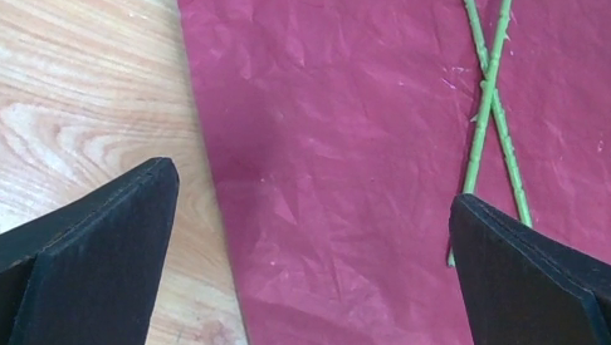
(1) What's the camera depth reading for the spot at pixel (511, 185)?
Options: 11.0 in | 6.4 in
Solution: 11.0 in
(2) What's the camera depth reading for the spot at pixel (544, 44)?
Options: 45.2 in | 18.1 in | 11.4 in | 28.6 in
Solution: 11.4 in
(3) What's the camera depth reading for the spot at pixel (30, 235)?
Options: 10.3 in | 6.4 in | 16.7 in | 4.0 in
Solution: 4.0 in
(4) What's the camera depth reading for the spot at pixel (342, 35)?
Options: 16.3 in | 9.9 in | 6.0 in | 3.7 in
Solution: 9.9 in
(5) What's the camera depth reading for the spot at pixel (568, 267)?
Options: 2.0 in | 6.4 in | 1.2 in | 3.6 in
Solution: 3.6 in
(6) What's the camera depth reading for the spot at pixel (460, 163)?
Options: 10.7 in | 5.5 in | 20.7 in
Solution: 10.7 in
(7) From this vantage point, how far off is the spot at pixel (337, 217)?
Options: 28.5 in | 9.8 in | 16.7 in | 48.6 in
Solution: 9.8 in
